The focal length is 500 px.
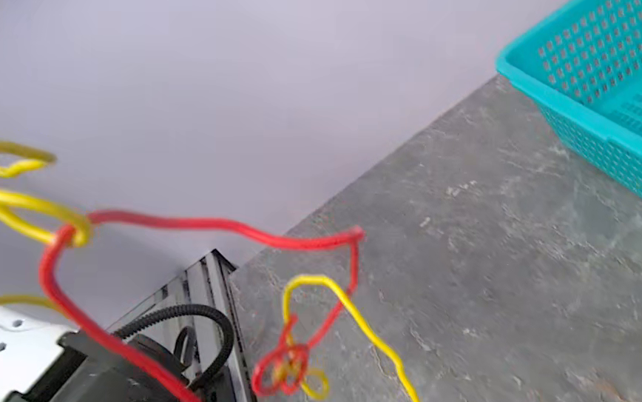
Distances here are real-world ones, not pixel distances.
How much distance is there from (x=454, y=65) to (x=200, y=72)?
1.068ft

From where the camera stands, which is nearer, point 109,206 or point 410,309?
point 410,309

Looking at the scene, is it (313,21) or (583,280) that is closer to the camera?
(583,280)

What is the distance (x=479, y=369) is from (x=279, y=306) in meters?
0.27

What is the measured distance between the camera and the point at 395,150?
0.68 meters

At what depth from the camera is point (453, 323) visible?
16.42 inches

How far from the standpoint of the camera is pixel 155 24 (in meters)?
0.64

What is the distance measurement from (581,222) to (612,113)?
147 millimetres

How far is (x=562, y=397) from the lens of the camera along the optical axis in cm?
30.7

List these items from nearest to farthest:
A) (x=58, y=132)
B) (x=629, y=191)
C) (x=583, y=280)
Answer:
1. (x=583, y=280)
2. (x=629, y=191)
3. (x=58, y=132)

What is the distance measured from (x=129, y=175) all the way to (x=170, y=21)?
17.0 centimetres

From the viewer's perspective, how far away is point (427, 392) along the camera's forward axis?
0.38 metres

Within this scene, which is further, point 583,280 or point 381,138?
point 381,138

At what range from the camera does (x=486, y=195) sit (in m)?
0.51

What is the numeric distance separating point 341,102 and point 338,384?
0.37 meters

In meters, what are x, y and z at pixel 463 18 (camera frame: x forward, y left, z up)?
(0.702, -0.199, 0.239)

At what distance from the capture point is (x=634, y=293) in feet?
1.07

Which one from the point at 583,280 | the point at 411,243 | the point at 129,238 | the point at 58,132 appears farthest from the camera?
the point at 129,238

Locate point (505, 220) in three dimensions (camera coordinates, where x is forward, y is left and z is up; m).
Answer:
(0.466, -0.179, -0.015)

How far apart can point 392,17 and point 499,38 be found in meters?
0.17

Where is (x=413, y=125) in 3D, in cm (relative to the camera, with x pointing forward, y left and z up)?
(74.0, -13.6, 10.4)

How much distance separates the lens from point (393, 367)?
42.3 centimetres

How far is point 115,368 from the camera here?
400mm
